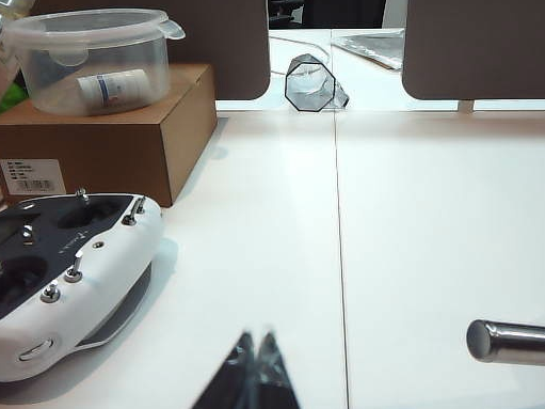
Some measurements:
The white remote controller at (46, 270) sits twenty-eight centimetres from the gripper's fingertips.
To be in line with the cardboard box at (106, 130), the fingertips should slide nineteen centimetres to the left.
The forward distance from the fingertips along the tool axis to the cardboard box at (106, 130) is thirty-six centimetres.
